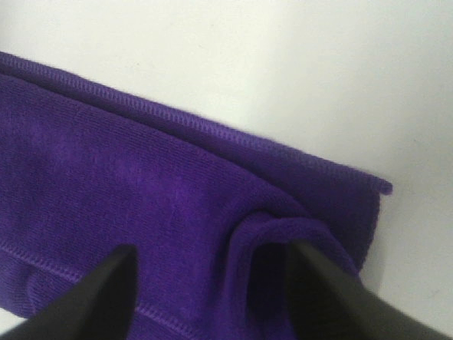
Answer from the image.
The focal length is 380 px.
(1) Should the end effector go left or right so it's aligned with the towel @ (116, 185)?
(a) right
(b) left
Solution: (b)
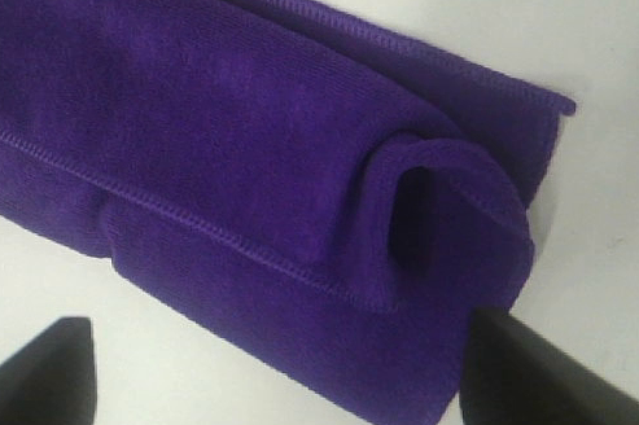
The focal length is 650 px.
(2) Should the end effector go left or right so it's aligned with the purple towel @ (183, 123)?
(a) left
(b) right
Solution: (a)
